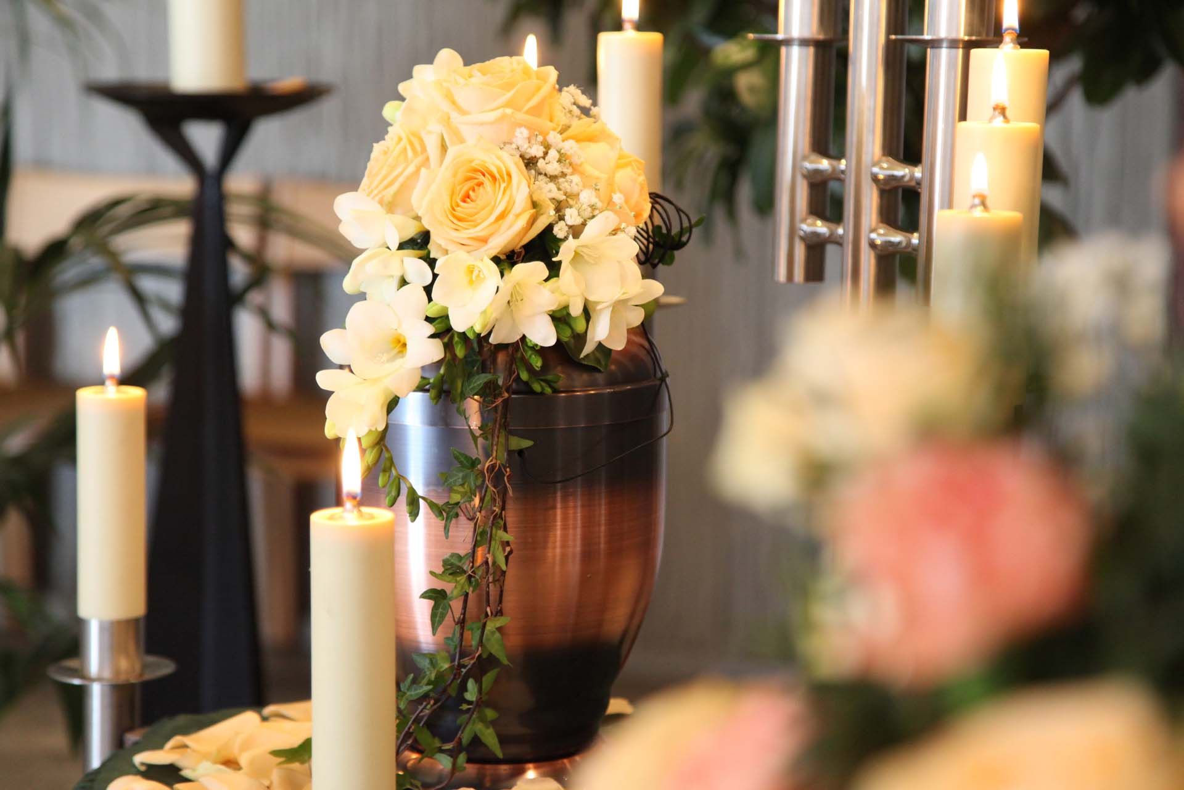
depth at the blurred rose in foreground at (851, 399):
670 millimetres
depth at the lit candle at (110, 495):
1295 millimetres
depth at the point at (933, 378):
666 millimetres
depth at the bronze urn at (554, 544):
1139 millimetres
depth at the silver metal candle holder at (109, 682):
1289 millimetres
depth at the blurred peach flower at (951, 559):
648 millimetres
